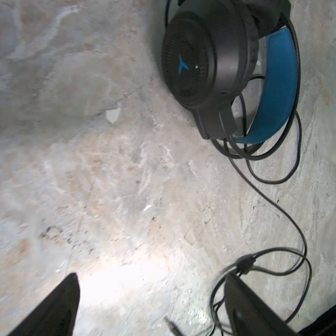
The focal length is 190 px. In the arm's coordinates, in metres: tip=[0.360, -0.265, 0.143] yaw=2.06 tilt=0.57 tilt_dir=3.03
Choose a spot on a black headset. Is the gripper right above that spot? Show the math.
Black headset: at (215, 63)
Where the gripper would land: (109, 218)
Gap right in the image ~ 0.079 m
Gap up in the image ~ 0.139 m
Image right, in the arm's axes = (cos(yaw), sin(yaw)) = (cos(2.06), sin(2.06)) = (-0.470, 0.883)
Image up, in the arm's axes = (-sin(yaw), cos(yaw)) = (-0.883, -0.470)
Move = gap right * image right + gap up * image up = 0.079 * (-0.470, 0.883) + 0.139 * (-0.883, -0.470) = (-0.160, 0.004) m
Goal = tip + move = (0.360, -0.265) + (-0.160, 0.004) = (0.200, -0.261) m
Distance to move = sqrt((-0.160)**2 + 0.004**2) = 0.160 m
Lined up (within 0.02 m)? 0.160 >= 0.02, so no
